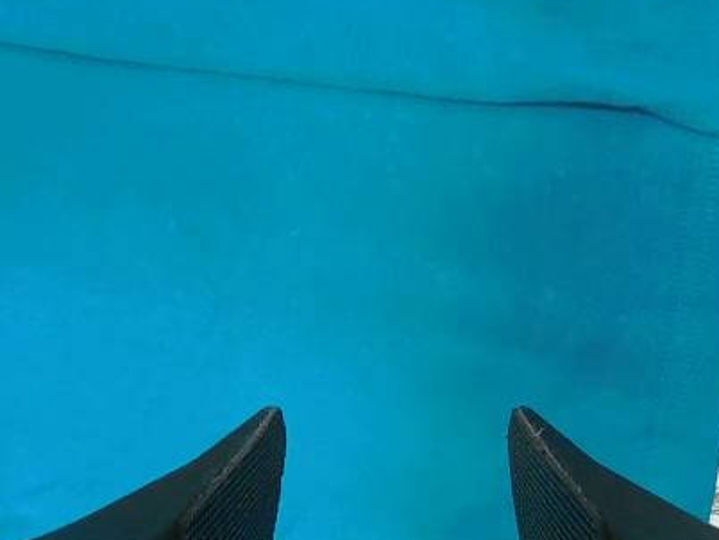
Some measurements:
quick check: point (x=104, y=176) or point (x=303, y=151) closer to cam?
Answer: point (x=303, y=151)
camera-to-point (x=224, y=170) minus camera-to-point (x=549, y=202)? I need it in inches.
Answer: 2.0
Tell me how far into the scene point (x=161, y=34) sits, measured from the camera. I need it in inches.
Answer: 10.8
Check if point (x=283, y=406) is closer to camera than point (x=519, y=199).
Answer: no
Give the 3D distance separating point (x=224, y=170) and point (x=161, y=34). I need it in inches.
Answer: 2.2
